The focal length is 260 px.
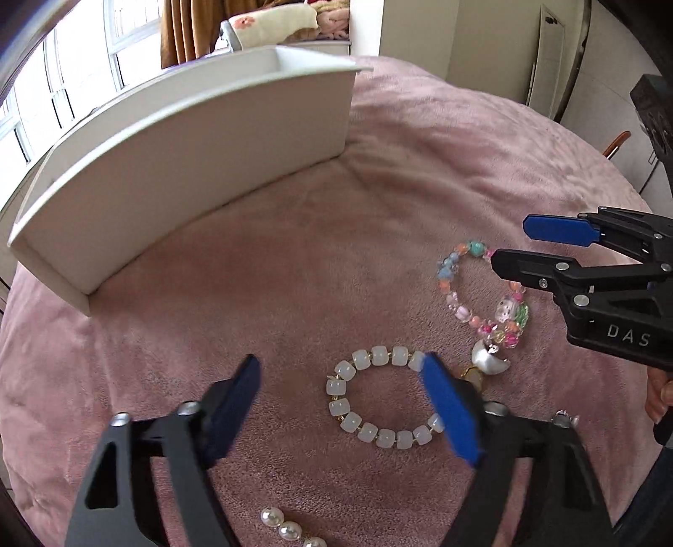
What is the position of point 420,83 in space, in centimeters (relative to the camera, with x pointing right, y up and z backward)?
(11.1, 28.3, -25.7)

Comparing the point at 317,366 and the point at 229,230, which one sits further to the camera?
the point at 229,230

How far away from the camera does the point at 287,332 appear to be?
0.14 m

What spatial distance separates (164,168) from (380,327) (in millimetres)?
167

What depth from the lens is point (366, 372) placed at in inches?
5.10

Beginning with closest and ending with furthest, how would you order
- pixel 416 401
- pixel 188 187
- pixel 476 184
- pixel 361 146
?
pixel 416 401, pixel 188 187, pixel 476 184, pixel 361 146

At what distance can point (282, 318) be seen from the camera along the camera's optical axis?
0.14 m

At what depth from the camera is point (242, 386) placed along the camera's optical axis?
0.287 ft

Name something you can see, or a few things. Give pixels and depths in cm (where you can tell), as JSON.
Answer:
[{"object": "silver charm", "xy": [491, 362], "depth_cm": 12.6}, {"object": "white open box", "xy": [180, 148], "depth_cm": 12.1}, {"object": "pearl strand", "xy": [290, 531]}, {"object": "white bead bracelet", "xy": [380, 400]}]

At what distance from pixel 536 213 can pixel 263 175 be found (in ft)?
0.75

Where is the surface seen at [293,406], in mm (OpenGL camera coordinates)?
(-23, -58, -119)

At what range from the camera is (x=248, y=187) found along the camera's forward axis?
193mm

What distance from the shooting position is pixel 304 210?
18.4 centimetres

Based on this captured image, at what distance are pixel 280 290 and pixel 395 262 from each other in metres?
0.07

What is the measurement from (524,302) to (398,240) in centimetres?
10.3

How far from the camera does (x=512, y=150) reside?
0.18m

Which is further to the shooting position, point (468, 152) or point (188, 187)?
point (468, 152)

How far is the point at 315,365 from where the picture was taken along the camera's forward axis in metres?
0.13
